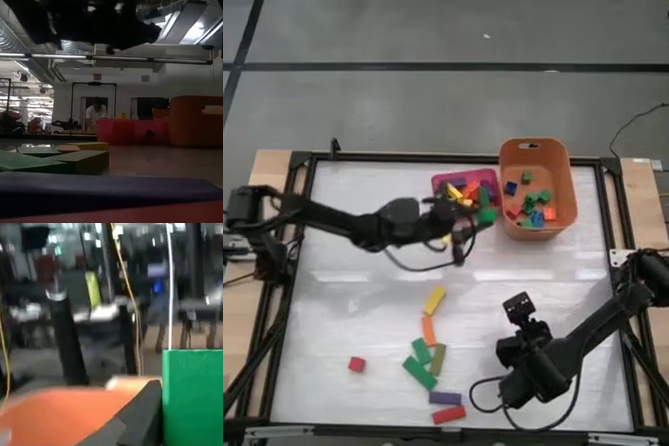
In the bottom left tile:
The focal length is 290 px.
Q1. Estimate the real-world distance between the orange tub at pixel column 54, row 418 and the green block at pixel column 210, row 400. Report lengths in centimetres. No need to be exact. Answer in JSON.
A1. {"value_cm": 40}

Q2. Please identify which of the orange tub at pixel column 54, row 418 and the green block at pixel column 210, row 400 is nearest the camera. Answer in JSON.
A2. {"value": "green block"}

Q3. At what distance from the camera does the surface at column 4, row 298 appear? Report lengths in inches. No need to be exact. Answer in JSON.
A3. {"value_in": 92}

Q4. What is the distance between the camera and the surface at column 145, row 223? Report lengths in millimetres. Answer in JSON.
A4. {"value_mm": 3319}

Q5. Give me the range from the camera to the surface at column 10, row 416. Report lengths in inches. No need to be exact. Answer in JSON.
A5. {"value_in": 17}

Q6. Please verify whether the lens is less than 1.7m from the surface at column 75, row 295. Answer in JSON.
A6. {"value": false}

